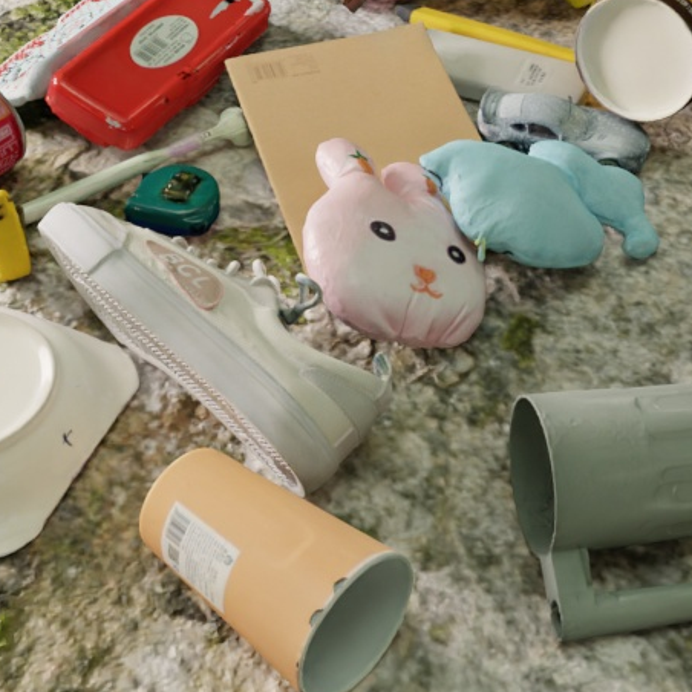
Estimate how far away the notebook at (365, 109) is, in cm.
94.8
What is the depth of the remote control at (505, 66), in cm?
103.1
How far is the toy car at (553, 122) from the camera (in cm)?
97.2
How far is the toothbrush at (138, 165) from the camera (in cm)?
93.0
